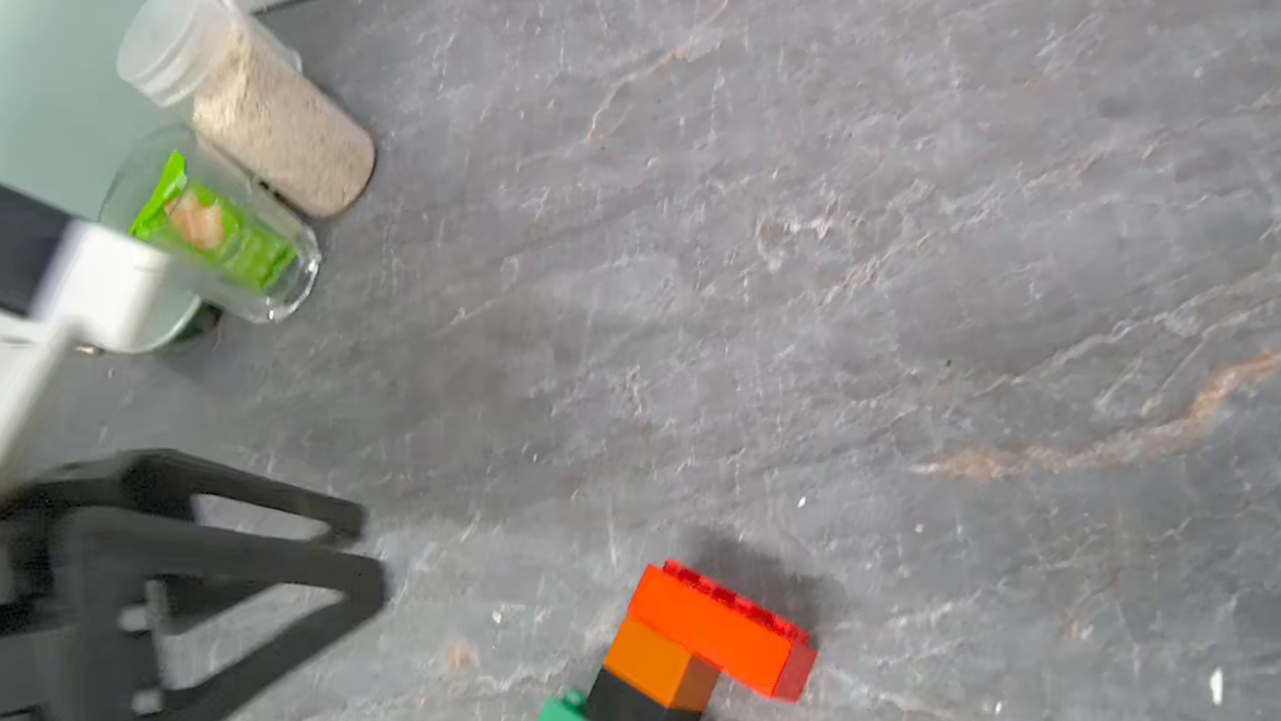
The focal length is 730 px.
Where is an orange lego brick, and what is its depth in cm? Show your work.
Pixel: (687, 607)
Endpoints: (639, 584), (807, 676)
Size in pixels = sqrt((807 - 639)**2 + (676 - 584)**2) = 192 px
Real size ~ 6.8 cm
Depth = focal length * real size / size in pixels = 730 * 6.8 / 192 = 25.9 cm
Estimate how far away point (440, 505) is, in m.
0.372
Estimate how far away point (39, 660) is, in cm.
18.7
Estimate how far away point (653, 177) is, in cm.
38.2
